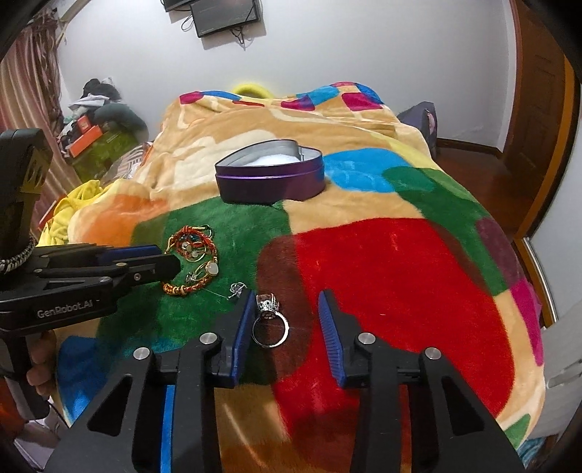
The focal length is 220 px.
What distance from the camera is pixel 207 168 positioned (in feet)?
0.96

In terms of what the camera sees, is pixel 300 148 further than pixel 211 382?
Yes

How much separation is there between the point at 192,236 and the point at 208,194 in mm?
71

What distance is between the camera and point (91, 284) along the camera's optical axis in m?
0.08

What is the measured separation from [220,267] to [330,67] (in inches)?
56.90

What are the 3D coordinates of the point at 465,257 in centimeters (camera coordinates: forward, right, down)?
(12.1, 13.0, 1.2)

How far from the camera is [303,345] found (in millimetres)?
105

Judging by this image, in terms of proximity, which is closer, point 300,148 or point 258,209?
point 258,209

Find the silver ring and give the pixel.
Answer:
(270, 322)

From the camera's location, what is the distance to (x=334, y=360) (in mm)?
75

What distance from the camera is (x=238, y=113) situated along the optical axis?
372 mm

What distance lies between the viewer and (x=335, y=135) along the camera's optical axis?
0.941 ft

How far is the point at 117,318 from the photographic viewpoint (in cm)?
12.1

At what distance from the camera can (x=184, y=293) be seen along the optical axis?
13.4 centimetres

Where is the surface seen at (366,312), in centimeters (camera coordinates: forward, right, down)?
(11.0, 4.4, 3.8)

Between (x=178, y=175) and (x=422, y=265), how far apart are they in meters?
0.31

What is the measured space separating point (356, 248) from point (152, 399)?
0.13 meters

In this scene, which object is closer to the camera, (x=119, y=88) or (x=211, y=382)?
(x=211, y=382)
